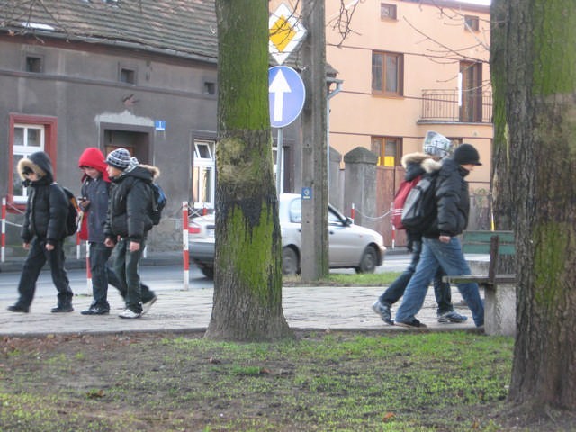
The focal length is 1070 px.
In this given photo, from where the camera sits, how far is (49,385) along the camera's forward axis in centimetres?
688

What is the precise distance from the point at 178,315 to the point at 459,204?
3307mm

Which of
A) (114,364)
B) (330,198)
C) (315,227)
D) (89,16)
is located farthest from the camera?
(330,198)

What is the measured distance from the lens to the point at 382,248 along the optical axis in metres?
21.3

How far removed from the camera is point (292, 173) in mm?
32250

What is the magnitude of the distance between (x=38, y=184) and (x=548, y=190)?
6982 millimetres

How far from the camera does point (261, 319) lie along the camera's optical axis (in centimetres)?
846

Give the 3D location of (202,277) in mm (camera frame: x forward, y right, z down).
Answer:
(19734, -1588, 1139)

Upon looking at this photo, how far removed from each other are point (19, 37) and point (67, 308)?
49.1ft

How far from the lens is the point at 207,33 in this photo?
2998cm

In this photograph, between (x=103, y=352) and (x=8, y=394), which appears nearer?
(x=8, y=394)

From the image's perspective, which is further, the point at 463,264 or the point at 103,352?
the point at 463,264

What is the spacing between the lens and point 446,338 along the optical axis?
8.92 m

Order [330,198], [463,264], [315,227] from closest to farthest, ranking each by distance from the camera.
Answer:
[463,264] → [315,227] → [330,198]

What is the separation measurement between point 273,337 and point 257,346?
342 millimetres

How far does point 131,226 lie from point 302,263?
632cm

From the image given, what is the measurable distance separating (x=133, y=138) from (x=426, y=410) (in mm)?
23083

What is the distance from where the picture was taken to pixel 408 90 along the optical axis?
131 ft

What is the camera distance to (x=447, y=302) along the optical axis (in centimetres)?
1041

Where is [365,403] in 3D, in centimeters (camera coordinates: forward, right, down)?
(625, 46, 110)

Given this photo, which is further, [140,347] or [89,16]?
[89,16]

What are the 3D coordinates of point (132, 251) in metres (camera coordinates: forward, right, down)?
(10.52, -1.53, 0.35)

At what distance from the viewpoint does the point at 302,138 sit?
53.1 feet
